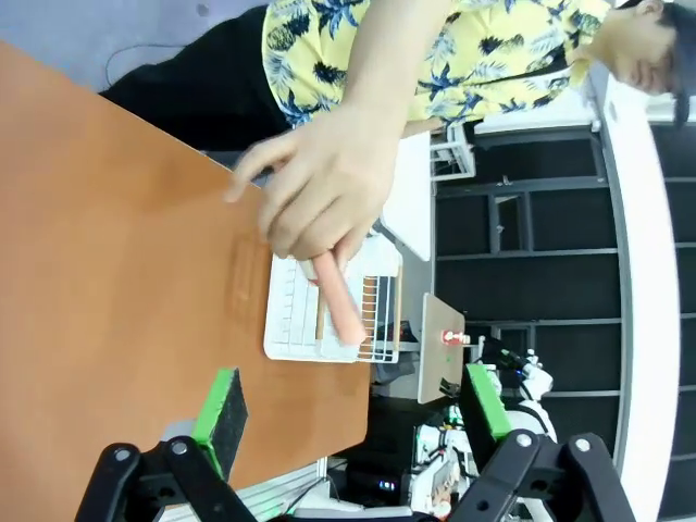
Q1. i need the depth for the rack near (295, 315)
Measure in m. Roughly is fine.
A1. 0.86 m

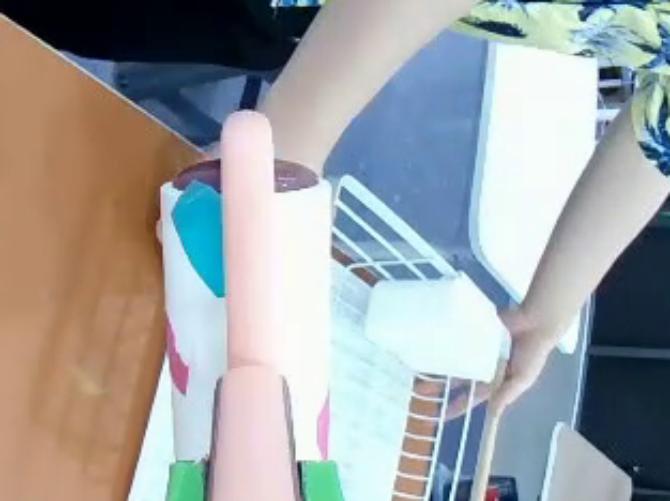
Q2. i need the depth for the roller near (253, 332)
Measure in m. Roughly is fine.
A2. 0.17 m

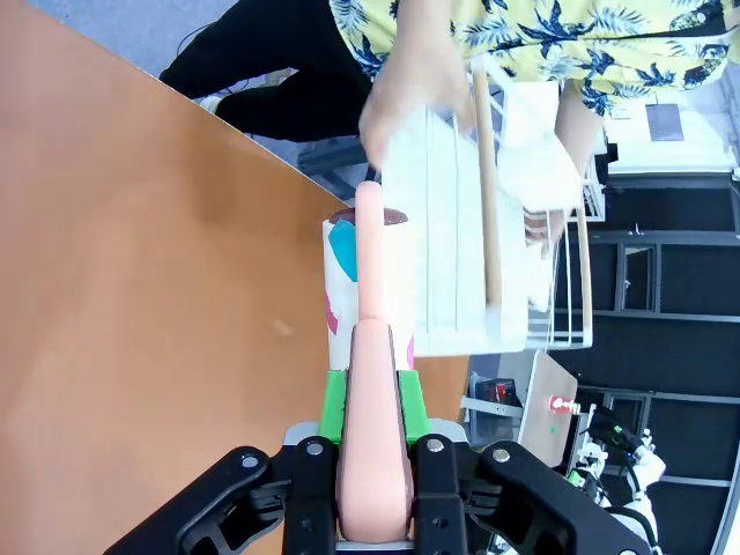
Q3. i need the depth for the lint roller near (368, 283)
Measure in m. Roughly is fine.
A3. 0.17 m

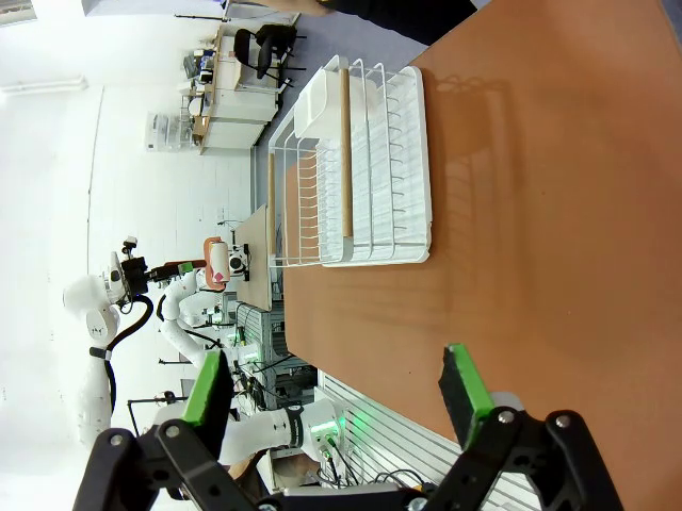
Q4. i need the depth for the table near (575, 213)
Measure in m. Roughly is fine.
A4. 0.33 m

